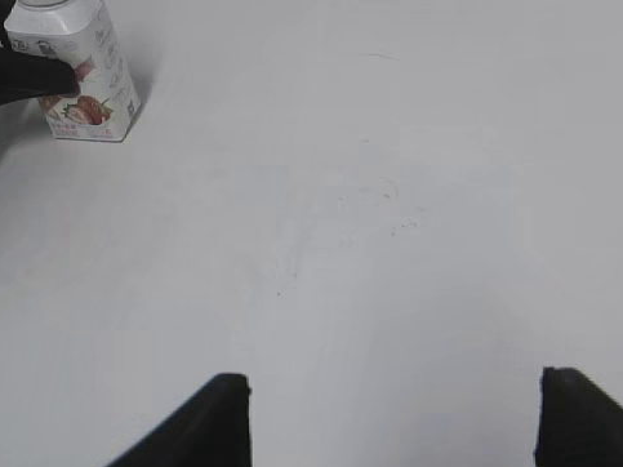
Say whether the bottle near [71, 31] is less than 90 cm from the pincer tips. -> Yes
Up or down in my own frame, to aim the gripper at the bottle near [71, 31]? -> Up
